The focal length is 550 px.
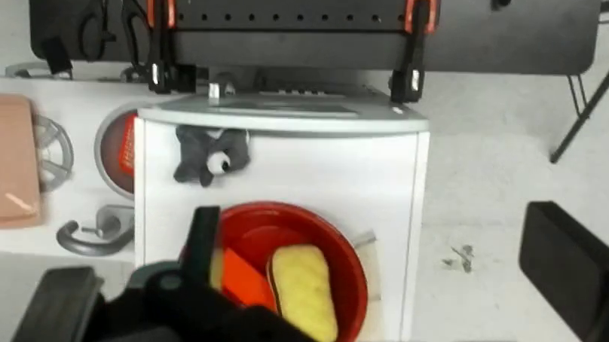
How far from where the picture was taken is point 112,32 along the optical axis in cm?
59.5

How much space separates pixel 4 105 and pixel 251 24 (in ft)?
1.69

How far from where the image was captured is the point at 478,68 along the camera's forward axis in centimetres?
57.5

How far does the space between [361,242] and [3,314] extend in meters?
1.34

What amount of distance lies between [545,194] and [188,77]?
0.95 m

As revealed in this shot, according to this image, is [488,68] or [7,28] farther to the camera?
[7,28]

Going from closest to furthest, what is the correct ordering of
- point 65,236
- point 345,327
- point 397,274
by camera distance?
point 345,327 → point 397,274 → point 65,236

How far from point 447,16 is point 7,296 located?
4.552ft

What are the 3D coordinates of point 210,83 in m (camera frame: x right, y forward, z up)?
(-0.109, 0.636, 0.102)

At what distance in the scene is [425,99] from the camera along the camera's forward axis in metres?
1.25

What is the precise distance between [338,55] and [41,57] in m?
0.33

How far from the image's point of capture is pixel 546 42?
22.17 inches

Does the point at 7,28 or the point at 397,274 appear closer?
the point at 397,274

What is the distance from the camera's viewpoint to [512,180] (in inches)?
50.53

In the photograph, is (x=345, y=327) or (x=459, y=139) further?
(x=459, y=139)

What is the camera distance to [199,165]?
18.07 inches

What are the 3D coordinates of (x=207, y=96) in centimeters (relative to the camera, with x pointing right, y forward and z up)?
(-11.6, 65.3, 9.0)

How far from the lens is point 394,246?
1.596ft

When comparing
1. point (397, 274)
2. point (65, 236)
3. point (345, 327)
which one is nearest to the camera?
point (345, 327)

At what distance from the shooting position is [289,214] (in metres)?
0.45

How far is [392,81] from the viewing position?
0.62 m

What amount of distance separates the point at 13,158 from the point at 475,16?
0.73 metres

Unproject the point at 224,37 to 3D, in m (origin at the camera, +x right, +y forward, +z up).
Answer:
(-0.086, 0.584, 0.143)
